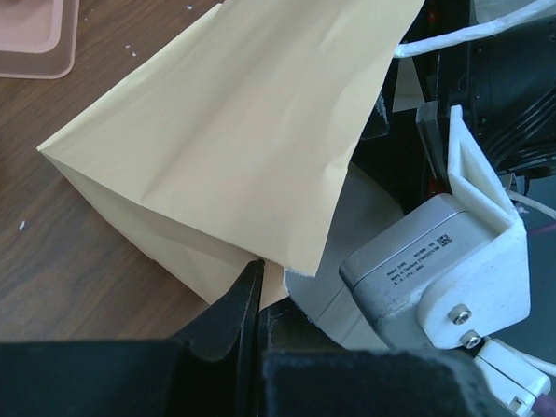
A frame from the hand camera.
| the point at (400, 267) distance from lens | 9.7 cm |
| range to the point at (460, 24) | 14.0 cm |
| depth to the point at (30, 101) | 33.3 cm |
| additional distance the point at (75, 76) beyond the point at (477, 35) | 22.4 cm |
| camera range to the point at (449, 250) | 9.3 cm |
